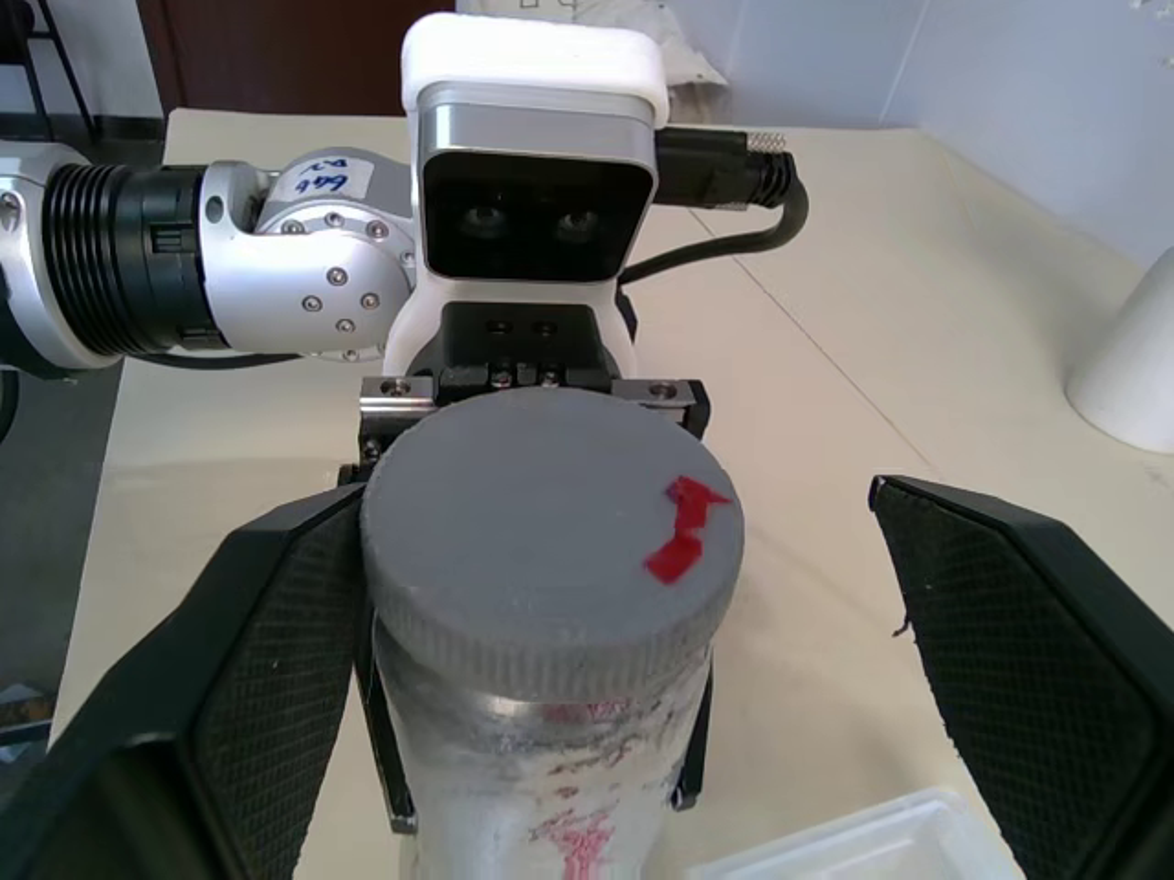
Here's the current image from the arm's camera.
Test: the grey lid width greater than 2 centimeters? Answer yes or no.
Yes.
